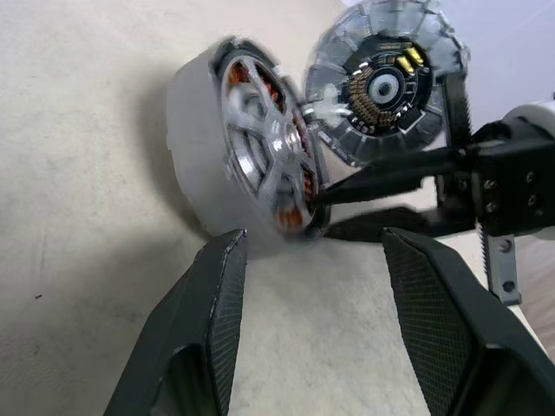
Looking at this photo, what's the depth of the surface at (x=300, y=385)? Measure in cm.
Roughly 14.4 centimetres from the viewpoint.
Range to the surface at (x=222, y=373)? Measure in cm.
Looks like 6.8 centimetres.
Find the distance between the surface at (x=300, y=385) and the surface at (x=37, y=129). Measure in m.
approx 0.140 metres
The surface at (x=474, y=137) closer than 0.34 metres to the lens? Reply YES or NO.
YES
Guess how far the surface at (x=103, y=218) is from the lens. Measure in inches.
It's roughly 4.6 inches from the lens.
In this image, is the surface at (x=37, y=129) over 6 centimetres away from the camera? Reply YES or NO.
YES
